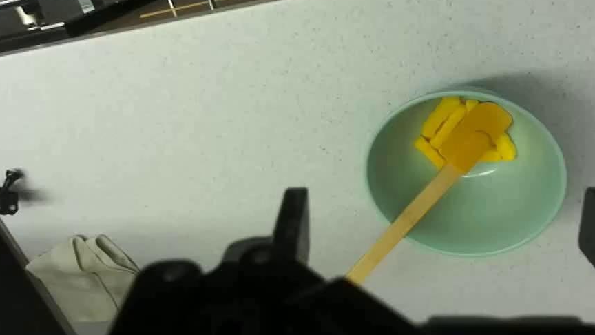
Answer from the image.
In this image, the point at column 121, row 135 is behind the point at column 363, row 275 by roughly 0.181 m.
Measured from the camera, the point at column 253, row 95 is 0.549 m away.
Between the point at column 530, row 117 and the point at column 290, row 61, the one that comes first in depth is the point at column 530, row 117.
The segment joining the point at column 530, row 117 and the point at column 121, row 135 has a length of 0.480 m.
